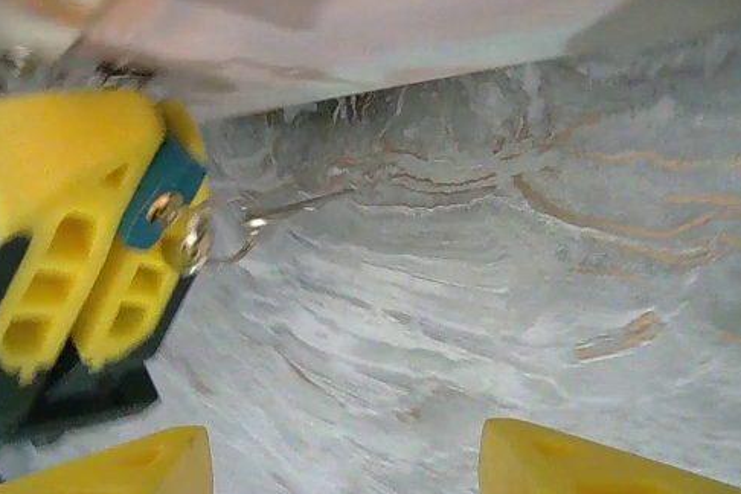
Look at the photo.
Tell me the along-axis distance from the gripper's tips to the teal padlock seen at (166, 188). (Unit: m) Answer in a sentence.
Along the gripper's pointing direction, the teal padlock seen at (166, 188) lies ahead of the fingertips by 0.048 m.
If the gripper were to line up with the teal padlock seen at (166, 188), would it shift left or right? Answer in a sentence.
The side of the gripper that the teal padlock seen at (166, 188) is on is the left.
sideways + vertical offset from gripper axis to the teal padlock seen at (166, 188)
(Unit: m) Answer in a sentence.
In the gripper's own frame, pointing the fingers straight at the teal padlock seen at (166, 188) calls for a shift of 0.037 m to the left and 0.026 m up.
